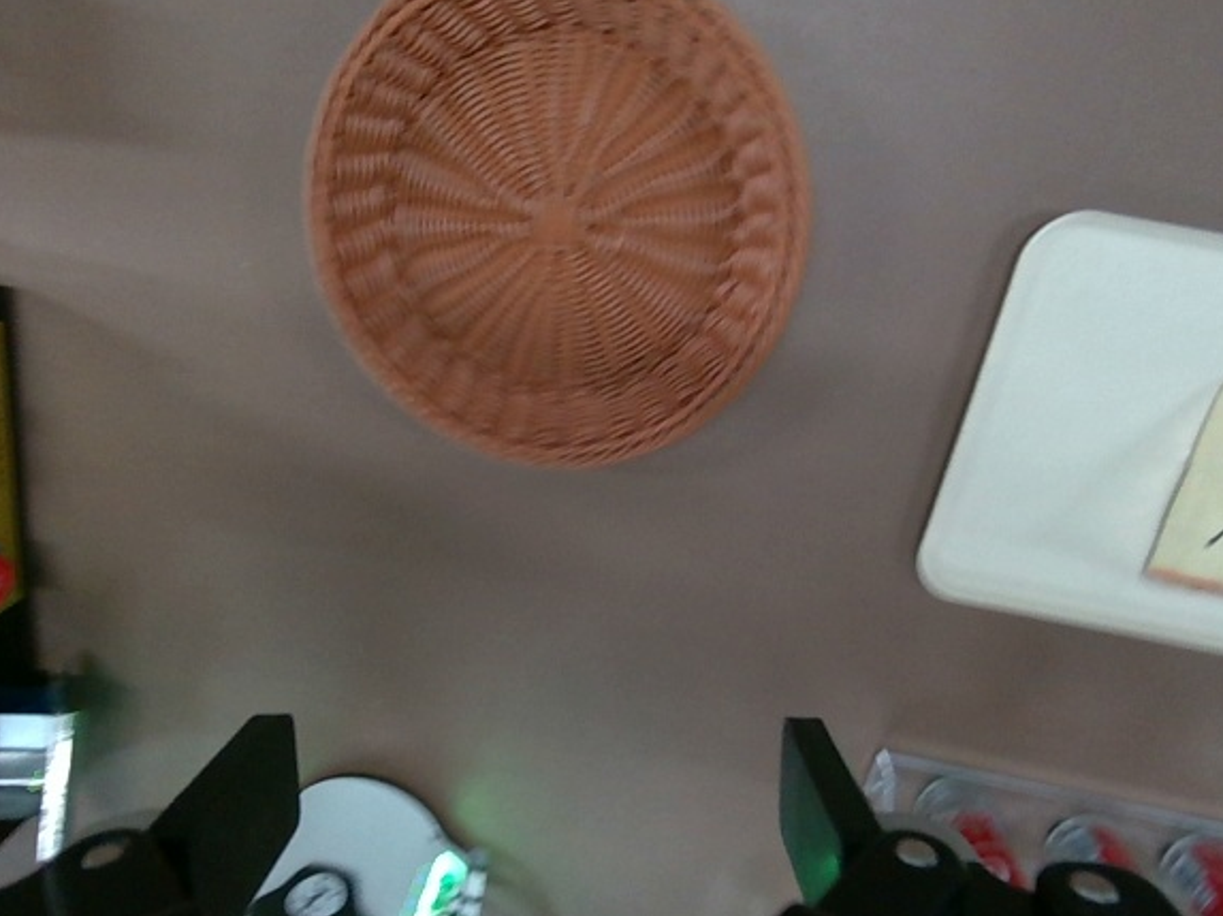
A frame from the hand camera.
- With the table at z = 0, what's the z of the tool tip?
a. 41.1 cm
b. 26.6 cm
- a
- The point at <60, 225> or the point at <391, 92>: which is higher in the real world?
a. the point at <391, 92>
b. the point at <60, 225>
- a
